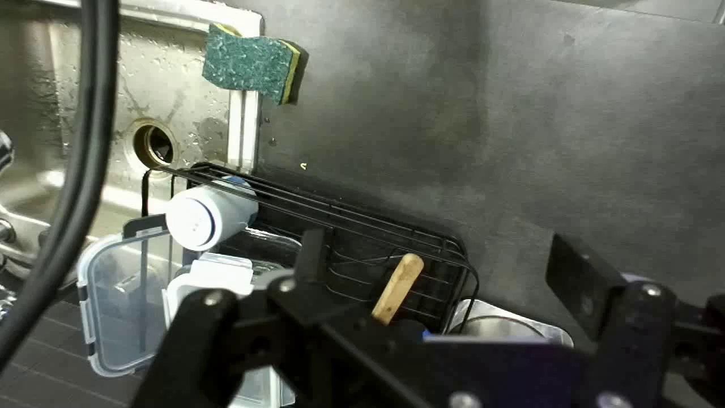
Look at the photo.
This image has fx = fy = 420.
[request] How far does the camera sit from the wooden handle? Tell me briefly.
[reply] Its depth is about 504 mm.
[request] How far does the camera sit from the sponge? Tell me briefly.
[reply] Its depth is about 504 mm.
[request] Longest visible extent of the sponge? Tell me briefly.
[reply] 120 mm end to end.
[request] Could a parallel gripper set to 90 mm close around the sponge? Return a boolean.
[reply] True
